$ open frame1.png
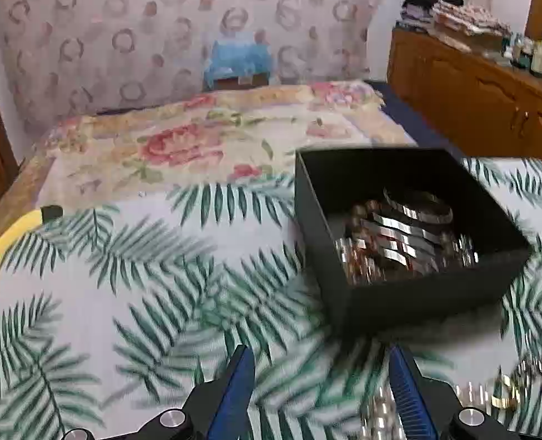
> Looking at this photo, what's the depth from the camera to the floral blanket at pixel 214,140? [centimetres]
103.7
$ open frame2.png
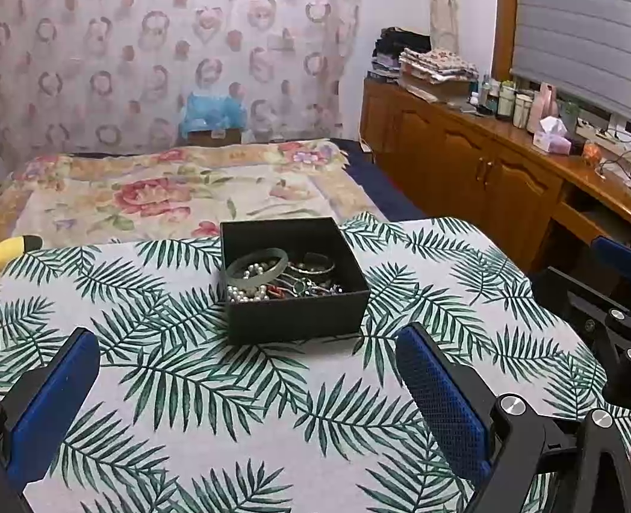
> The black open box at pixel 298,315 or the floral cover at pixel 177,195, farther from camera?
floral cover
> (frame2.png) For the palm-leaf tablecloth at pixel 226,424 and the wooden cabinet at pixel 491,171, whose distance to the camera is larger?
wooden cabinet
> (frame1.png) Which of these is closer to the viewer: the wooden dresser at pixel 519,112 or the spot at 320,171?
spot at 320,171
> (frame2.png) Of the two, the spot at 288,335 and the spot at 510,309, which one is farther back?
spot at 510,309
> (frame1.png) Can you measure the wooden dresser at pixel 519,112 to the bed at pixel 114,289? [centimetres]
154.4
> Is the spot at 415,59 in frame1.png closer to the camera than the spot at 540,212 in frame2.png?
no
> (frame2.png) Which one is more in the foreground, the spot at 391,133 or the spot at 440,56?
spot at 440,56
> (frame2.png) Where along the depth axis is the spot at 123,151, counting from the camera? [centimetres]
192.6
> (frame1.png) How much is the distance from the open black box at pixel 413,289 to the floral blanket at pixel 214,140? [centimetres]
95.4
